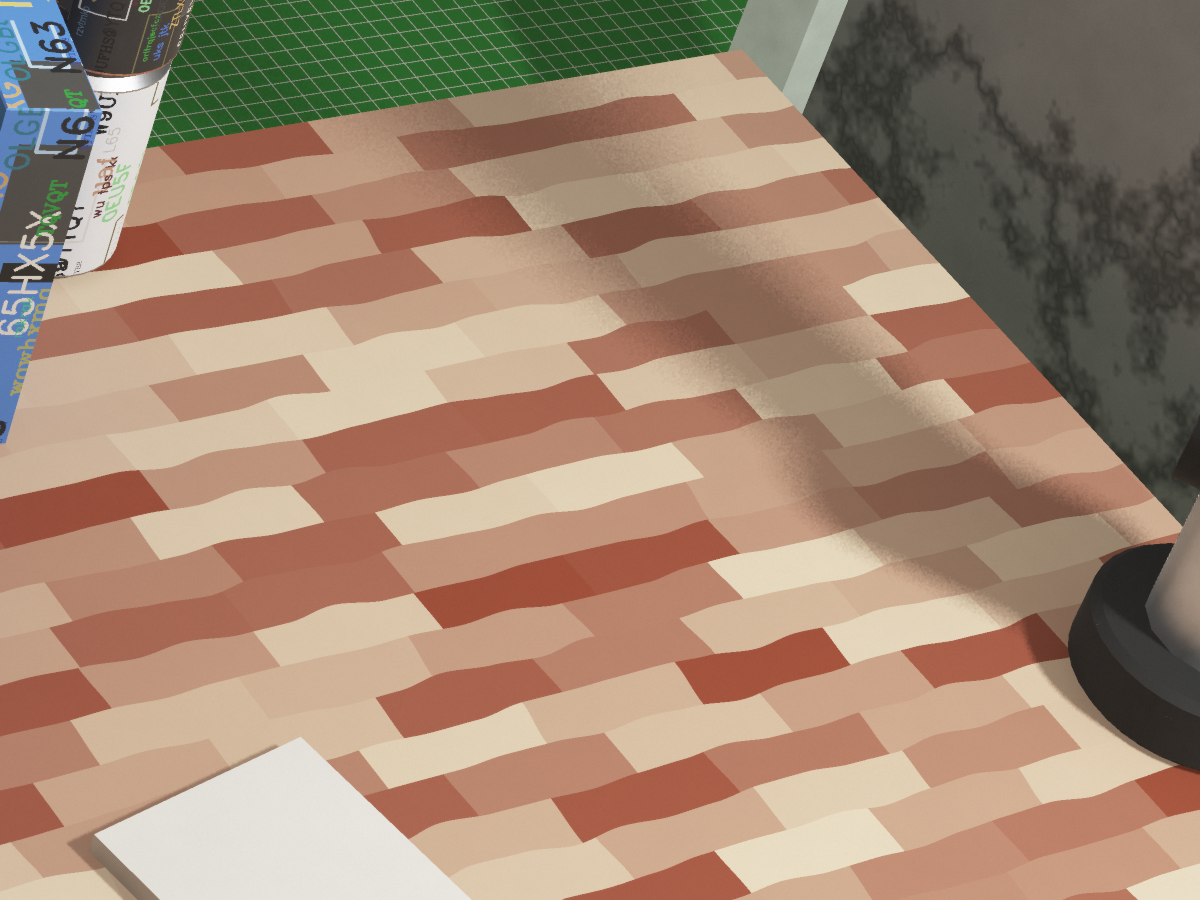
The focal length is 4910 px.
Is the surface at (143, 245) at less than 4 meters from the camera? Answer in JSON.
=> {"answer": true}
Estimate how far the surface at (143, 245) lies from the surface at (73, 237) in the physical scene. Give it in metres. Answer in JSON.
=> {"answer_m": 0.06}
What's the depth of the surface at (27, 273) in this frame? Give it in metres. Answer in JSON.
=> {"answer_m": 1.97}
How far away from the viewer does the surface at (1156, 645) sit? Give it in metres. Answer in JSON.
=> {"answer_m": 2.10}
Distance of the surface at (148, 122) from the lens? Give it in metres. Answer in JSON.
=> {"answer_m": 2.09}
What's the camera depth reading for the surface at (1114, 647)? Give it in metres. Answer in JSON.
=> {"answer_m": 2.09}
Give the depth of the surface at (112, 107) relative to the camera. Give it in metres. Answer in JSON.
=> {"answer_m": 2.06}
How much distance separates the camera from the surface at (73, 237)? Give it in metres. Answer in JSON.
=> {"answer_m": 2.10}
